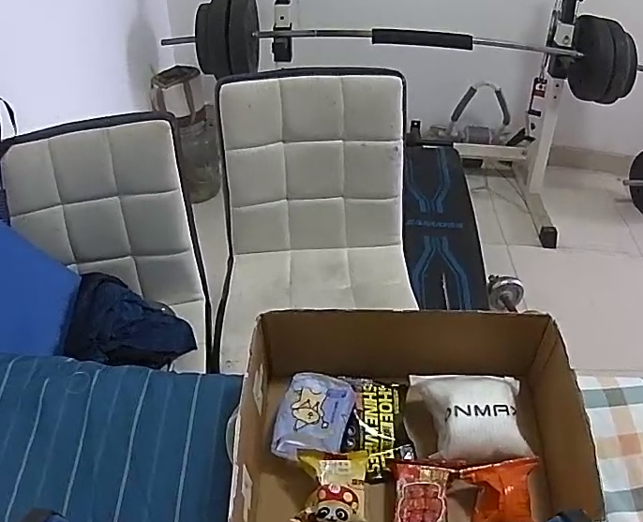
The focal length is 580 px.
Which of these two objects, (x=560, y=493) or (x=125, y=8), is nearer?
(x=560, y=493)

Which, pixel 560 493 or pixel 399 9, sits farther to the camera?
pixel 399 9

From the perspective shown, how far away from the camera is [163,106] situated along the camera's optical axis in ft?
6.423

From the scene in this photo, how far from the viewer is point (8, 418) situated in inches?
23.75

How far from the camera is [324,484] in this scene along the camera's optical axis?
0.516 m

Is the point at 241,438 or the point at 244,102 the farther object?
the point at 244,102

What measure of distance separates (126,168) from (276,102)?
1.071ft

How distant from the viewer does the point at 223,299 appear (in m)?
1.209

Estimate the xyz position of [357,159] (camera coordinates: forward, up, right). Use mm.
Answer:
(1206, 215, 76)

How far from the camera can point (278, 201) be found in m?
1.250

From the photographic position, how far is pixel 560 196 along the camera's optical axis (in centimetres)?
224.9

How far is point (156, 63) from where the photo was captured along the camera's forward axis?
77.57 inches

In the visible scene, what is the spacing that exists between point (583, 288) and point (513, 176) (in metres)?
0.678

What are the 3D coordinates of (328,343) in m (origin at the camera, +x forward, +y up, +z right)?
(0.635, -0.091, 0.008)

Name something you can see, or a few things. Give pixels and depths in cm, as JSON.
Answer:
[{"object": "red snack bag", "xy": [418, 494], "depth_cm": 52.5}, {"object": "mushroom-print snack", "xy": [336, 503], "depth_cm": 50.8}, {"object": "barbell rack", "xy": [395, 37], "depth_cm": 177.5}, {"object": "pale blue packet", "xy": [309, 425], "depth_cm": 57.4}, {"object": "white pouch", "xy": [465, 425], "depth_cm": 55.2}, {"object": "orange bag", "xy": [502, 486], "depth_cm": 50.8}]

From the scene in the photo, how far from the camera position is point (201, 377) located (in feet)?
2.225

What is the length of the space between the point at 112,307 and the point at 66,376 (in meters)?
0.415

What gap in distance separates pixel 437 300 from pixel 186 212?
2.587 ft
